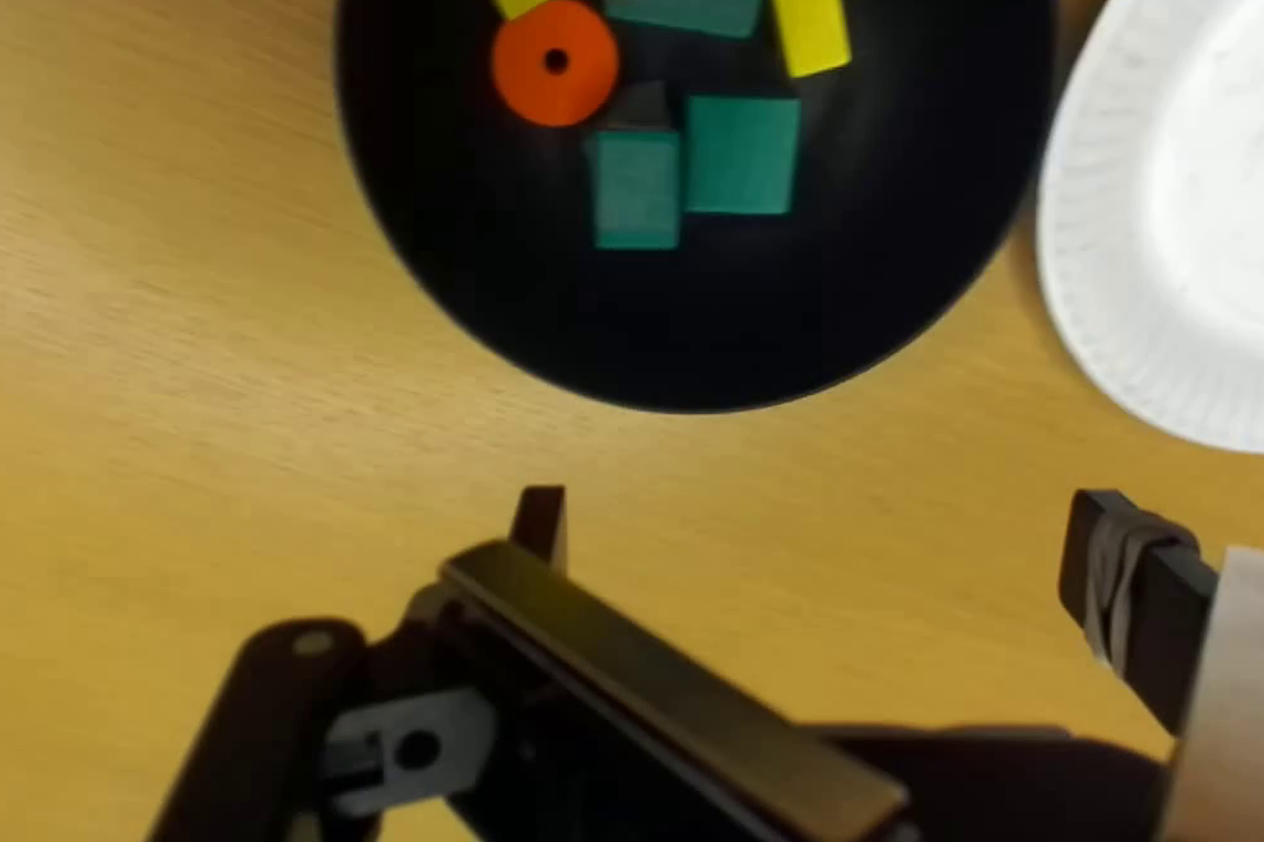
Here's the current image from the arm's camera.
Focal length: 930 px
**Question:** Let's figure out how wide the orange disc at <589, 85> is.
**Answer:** 0.037 m

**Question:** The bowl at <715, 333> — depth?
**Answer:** 0.292 m

